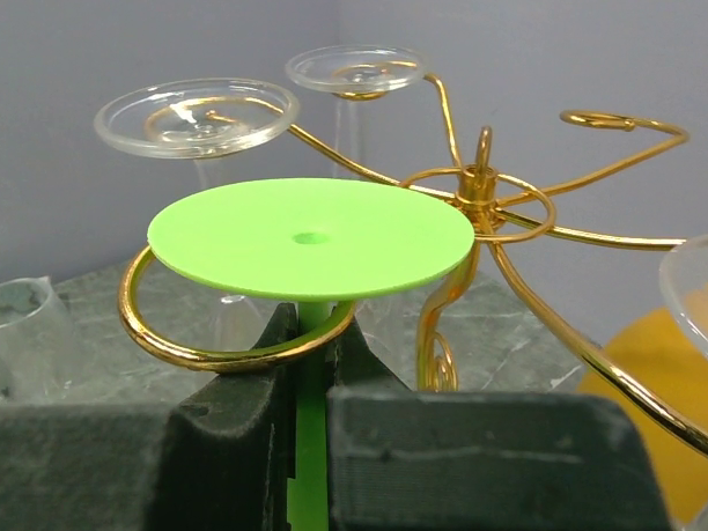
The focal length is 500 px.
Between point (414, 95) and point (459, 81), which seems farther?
point (414, 95)

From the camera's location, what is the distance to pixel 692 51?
41.1cm

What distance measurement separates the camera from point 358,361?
0.306 ft

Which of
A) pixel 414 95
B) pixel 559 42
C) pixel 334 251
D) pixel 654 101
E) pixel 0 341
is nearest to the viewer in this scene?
pixel 334 251

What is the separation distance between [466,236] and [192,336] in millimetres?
521

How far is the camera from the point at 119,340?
1.871 ft

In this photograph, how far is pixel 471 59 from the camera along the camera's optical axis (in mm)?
594

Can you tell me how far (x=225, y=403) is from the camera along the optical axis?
78mm

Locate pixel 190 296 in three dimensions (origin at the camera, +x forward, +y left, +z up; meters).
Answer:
(0.639, 0.211, -0.040)

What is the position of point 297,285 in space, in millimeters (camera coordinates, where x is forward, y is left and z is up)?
(96, 11, -4)

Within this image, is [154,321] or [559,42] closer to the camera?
[559,42]

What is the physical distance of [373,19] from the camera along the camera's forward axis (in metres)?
0.71

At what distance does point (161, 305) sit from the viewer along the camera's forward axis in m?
0.62

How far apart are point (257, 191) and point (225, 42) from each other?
2.051 feet

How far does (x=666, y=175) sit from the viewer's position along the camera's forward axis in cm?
46.2

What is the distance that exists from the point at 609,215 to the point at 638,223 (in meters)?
0.03

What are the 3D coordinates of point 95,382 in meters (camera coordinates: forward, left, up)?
(0.520, 0.273, -0.123)

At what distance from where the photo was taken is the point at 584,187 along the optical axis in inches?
20.98

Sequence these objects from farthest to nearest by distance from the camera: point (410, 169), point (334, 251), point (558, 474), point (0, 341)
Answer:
point (410, 169) → point (0, 341) → point (334, 251) → point (558, 474)

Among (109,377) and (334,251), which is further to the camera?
(109,377)

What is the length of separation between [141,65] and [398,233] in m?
0.63

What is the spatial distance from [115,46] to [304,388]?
0.65 m

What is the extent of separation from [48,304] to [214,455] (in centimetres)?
37.4
